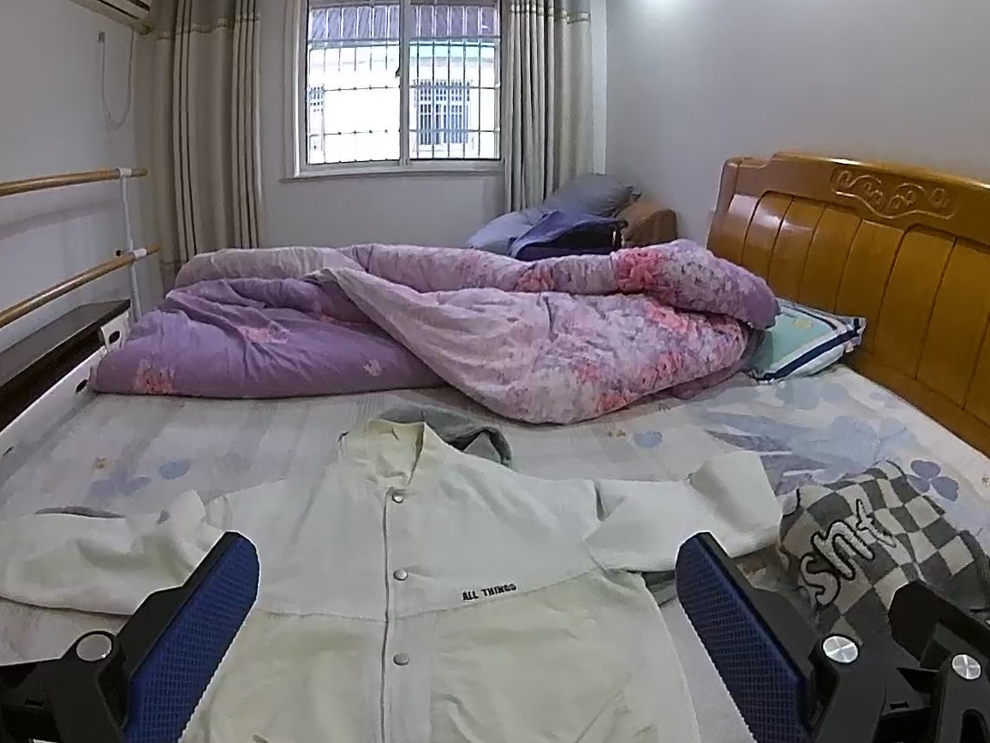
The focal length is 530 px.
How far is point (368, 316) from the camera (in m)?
1.186
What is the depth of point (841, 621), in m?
0.423
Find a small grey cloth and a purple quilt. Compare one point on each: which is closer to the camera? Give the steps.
Small grey cloth: at (468, 434), depth ≈ 85.8 cm
Purple quilt: at (574, 338), depth ≈ 105.2 cm
Depths: 85.8 < 105.2
Closer: small grey cloth
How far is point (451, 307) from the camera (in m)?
1.109
